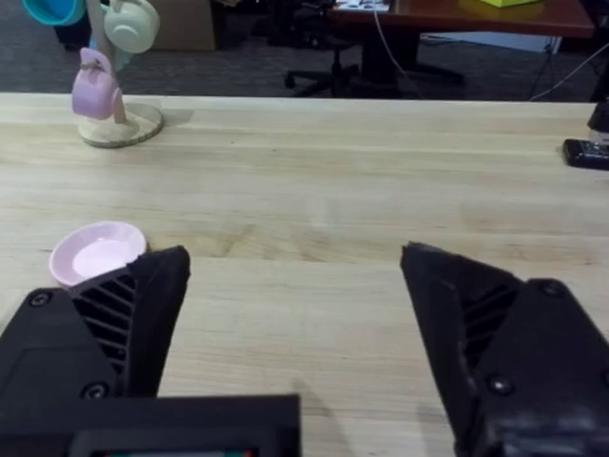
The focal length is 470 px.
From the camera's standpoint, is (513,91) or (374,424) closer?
(374,424)

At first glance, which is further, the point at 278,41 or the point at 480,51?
the point at 278,41

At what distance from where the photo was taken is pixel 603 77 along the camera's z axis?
226.5 cm

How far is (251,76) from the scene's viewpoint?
9.225 ft

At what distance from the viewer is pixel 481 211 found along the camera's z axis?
455mm

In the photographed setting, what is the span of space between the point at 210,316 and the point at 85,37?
336.4 centimetres

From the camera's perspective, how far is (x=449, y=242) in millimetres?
421

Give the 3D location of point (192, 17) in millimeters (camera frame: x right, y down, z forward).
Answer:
(-722, -1364, 2976)

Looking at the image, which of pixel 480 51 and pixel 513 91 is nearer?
pixel 513 91

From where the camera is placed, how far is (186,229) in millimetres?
435

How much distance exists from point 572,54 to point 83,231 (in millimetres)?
3160

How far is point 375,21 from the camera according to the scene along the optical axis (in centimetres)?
124.8

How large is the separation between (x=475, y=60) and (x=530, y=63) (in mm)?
312

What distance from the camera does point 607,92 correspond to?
2.294m

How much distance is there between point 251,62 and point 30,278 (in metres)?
2.827

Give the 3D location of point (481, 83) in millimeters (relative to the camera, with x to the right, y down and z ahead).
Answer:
(968, -793, 2575)

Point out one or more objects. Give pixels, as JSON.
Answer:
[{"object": "red-brown desk", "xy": [454, 13]}]

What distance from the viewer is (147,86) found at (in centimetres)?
271.2
